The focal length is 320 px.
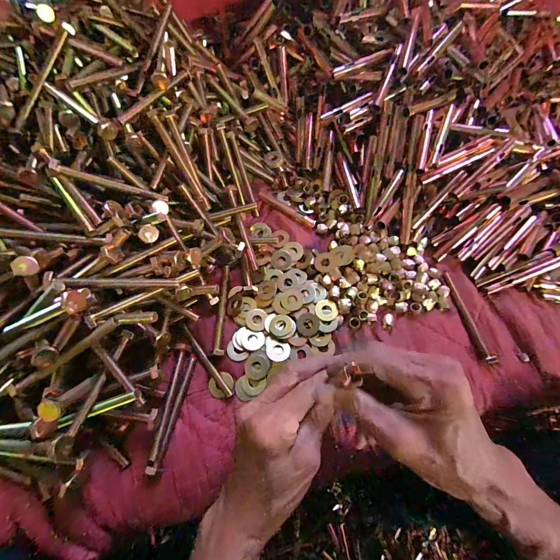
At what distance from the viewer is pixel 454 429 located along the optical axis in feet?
0.67

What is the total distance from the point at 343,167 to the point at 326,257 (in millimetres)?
123

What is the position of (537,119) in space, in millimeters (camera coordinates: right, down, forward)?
(357, -223, 442)

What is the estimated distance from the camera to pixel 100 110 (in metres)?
0.34

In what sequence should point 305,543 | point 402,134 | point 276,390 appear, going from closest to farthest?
point 276,390
point 402,134
point 305,543

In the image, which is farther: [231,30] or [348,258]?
[231,30]

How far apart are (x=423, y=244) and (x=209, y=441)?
321 mm

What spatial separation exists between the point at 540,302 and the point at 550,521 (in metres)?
0.23

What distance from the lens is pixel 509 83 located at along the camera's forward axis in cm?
42.6

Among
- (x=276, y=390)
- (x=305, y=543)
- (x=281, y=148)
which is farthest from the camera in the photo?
(x=305, y=543)

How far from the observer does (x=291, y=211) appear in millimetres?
401

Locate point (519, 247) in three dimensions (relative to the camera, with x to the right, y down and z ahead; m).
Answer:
(0.269, -0.036, 0.357)

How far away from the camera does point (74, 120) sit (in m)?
0.33

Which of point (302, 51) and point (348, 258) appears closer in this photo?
point (348, 258)

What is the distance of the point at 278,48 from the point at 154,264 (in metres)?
0.31

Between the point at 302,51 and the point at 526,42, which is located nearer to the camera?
the point at 302,51

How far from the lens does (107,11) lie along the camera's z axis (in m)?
0.36

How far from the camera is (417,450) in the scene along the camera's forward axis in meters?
0.21

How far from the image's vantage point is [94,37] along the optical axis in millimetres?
364

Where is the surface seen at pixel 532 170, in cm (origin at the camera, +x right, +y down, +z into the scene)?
(29.6, -12.8, 37.3)

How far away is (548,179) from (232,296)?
1.325 feet

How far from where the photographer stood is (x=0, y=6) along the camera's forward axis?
41.7 cm

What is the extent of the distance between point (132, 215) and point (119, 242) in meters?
0.03
